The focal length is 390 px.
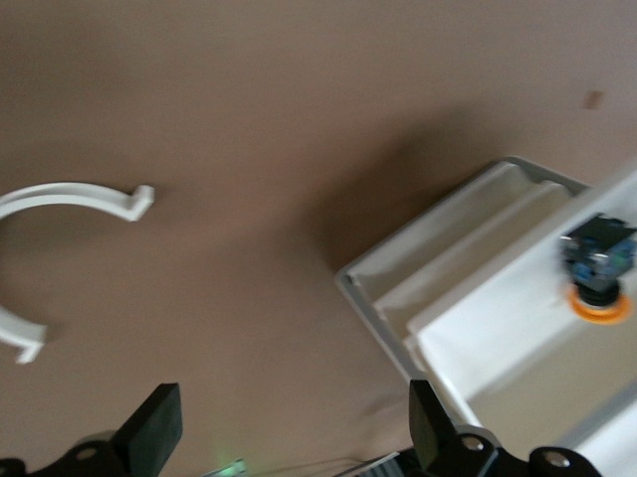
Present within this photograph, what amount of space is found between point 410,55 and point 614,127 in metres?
0.40

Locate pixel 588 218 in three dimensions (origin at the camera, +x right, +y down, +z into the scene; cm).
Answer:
(25.3, -2.3, 36.2)

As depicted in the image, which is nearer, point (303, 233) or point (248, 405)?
point (303, 233)

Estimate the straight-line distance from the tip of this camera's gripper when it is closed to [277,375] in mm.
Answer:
396

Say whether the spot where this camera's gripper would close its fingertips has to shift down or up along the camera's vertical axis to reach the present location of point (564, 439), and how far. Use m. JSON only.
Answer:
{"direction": "down", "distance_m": 0.078}

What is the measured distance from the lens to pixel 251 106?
1.114 ft

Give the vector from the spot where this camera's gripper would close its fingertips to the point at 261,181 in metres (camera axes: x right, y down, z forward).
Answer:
(-0.049, -0.123, 0.216)

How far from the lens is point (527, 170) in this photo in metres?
0.47

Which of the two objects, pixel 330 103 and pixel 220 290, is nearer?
pixel 330 103

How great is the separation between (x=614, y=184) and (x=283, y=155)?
1.035ft

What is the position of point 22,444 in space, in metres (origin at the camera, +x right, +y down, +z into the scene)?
(-0.328, 0.222, 0.421)

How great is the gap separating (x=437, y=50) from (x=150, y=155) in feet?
0.96

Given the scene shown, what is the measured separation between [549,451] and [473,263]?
35.3 centimetres

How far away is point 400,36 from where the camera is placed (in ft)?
1.19

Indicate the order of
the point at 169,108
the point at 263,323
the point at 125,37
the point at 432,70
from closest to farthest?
the point at 125,37, the point at 169,108, the point at 432,70, the point at 263,323

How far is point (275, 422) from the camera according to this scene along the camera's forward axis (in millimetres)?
593

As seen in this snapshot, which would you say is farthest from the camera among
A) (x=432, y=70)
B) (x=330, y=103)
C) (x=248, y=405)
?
(x=248, y=405)

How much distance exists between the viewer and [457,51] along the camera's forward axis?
39.6 centimetres

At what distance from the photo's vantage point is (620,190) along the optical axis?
0.36m

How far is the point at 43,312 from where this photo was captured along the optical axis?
356 millimetres

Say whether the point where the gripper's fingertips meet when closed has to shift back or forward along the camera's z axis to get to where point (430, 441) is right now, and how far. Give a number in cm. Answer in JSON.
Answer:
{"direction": "back", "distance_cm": 4.5}

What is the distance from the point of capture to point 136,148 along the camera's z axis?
12.53 inches

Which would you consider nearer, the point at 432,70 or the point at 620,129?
the point at 432,70

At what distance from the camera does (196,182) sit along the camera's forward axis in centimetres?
35.4

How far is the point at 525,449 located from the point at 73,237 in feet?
1.47

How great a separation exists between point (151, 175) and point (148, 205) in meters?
0.03

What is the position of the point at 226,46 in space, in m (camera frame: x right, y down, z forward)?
(-0.076, -0.158, 0.307)
